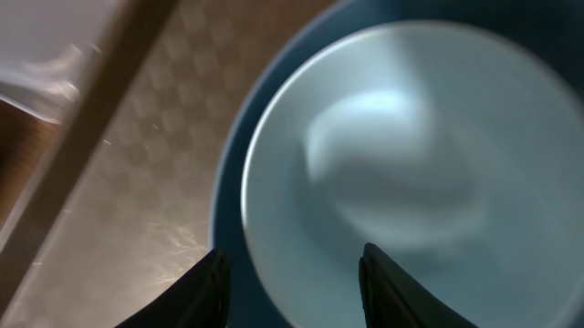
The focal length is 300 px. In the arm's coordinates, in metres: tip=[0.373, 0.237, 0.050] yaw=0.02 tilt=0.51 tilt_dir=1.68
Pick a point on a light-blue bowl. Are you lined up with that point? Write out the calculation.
Light-blue bowl: at (401, 156)
Going straight down, the gripper lands at: (293, 246)
Gap right in the image: about 0.052 m
Gap up in the image: about 0.042 m
Image right, in the arm's axes = (cos(yaw), sin(yaw)) = (cos(0.02), sin(0.02)) = (1.000, 0.020)
Image up, in the arm's axes = (-sin(yaw), cos(yaw)) = (-0.020, 1.000)
Move = gap right * image right + gap up * image up = 0.052 * (1.000, 0.020) + 0.042 * (-0.020, 1.000) = (0.051, 0.043) m
Goal = tip + move = (0.373, 0.237) + (0.051, 0.043) = (0.424, 0.280) m
Distance to move = sqrt(0.051^2 + 0.043^2) = 0.067 m
Lined up (within 0.02 m)? 0.067 >= 0.02, so no
